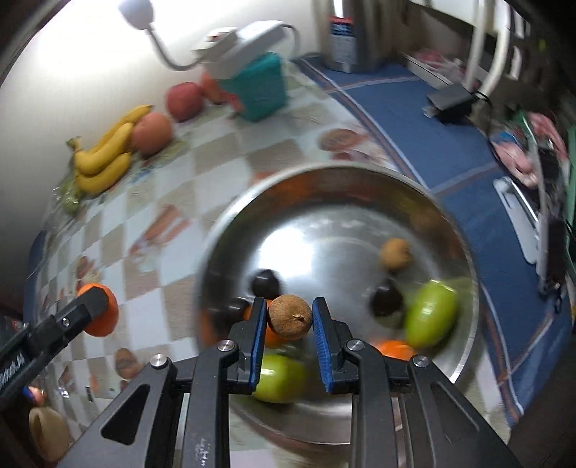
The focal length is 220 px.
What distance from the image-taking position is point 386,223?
0.187m

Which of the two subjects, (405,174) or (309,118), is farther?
(309,118)

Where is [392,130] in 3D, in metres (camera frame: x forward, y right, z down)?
(0.228, 0.133, -0.148)

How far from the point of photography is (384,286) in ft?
0.490

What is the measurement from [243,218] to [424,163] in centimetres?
20.8

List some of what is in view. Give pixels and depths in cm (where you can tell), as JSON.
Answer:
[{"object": "teal box", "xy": [261, 86], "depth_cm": 22.8}, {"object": "white lamp", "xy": [230, 45]}, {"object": "small brown round fruit", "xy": [290, 317], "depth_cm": 11.3}, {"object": "blue cloth", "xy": [413, 119], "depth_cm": 23.1}, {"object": "steel bowl", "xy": [223, 216]}]

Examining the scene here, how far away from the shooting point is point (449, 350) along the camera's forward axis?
0.409ft

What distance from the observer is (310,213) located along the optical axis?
20.3 cm

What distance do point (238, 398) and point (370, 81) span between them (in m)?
0.458

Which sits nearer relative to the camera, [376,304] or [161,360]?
[161,360]

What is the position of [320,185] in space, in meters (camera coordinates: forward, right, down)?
(0.193, 0.031, -0.056)

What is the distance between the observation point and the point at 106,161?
27.0 cm

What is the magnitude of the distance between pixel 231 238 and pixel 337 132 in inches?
7.04

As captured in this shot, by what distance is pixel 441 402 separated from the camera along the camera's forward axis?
0.151ft

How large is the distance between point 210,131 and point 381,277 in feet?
0.999

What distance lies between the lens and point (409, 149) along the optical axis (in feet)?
0.702

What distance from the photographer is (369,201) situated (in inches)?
7.46
